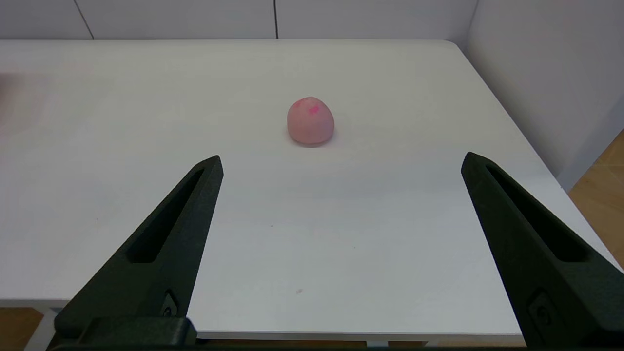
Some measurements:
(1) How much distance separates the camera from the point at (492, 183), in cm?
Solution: 10.2 cm.
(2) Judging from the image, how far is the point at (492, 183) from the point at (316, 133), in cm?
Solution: 29.8 cm.
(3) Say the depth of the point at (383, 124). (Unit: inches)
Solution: 17.1 in.
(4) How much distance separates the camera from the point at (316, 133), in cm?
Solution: 38.9 cm.
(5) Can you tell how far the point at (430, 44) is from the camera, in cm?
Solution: 62.9 cm.
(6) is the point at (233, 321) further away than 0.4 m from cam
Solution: No.
